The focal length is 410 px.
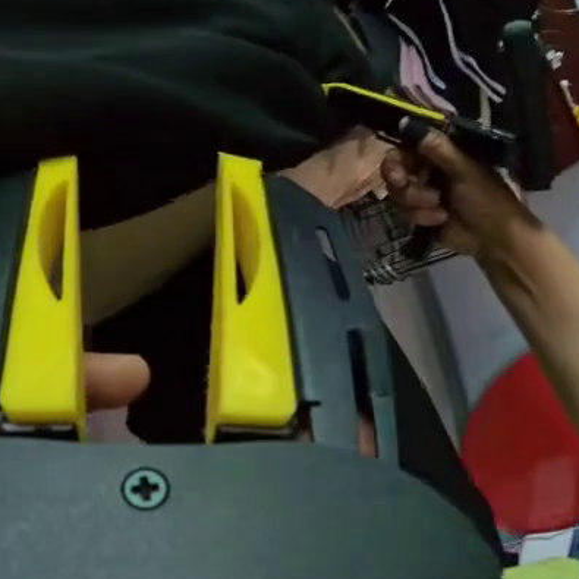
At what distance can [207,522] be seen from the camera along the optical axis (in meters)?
0.05

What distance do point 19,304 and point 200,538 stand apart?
0.05m

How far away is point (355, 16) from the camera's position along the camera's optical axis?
0.65m

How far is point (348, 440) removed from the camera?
7.5cm

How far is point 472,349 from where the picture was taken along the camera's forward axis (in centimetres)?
228.4

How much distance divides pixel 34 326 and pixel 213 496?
0.04m

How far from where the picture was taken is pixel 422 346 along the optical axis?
7.444 ft

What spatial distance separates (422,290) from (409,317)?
226 millimetres

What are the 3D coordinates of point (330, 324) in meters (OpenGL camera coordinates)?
(0.009, -0.007, -0.088)

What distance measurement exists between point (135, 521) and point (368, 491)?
3.3 cm

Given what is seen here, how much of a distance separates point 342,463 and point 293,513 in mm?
10

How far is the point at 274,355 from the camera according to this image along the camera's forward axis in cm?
8.0

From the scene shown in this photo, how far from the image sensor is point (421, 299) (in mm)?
2360

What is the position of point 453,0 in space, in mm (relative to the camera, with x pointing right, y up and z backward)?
(379, 530, -696)

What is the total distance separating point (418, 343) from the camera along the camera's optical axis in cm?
222.5

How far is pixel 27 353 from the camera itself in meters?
0.06

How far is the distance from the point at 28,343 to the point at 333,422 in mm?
56

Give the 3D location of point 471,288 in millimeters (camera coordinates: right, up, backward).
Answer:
(979, -36, -2226)
